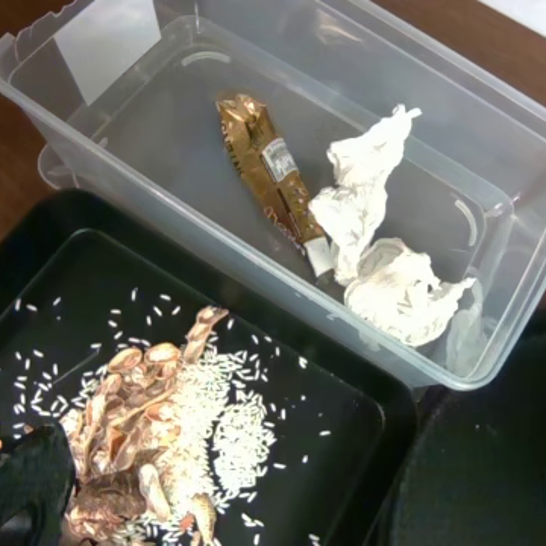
### Give the straight-line distance between the black tray seen at (79, 257) and the tool tip. [millimetres] Digits only.
289

### How far is it from the fingertips to the brown-gold wrapper seen at (261, 158) (millimetres)? Digits only.
289

